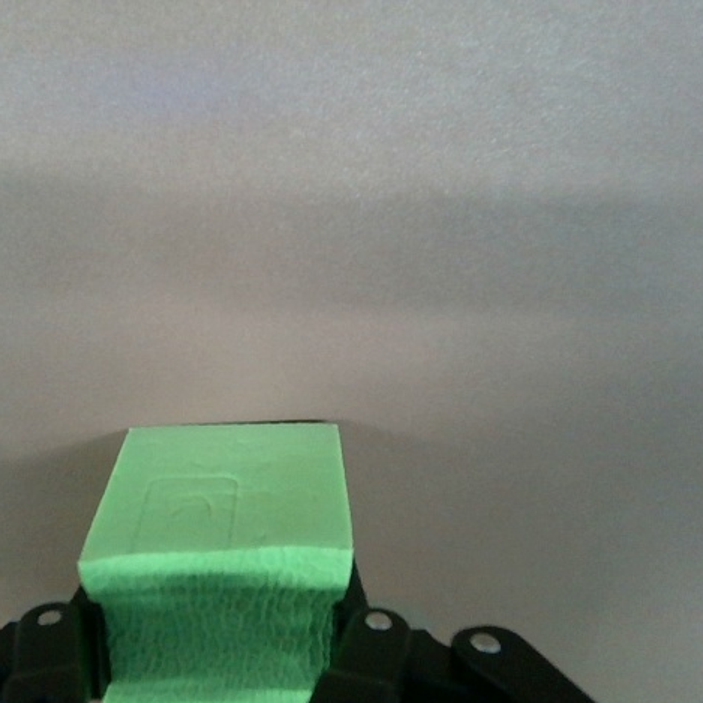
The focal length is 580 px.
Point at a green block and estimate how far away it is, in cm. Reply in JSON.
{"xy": [219, 553], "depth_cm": 11.2}
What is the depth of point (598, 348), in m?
0.175
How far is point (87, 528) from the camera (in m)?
0.176
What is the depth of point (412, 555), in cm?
19.2
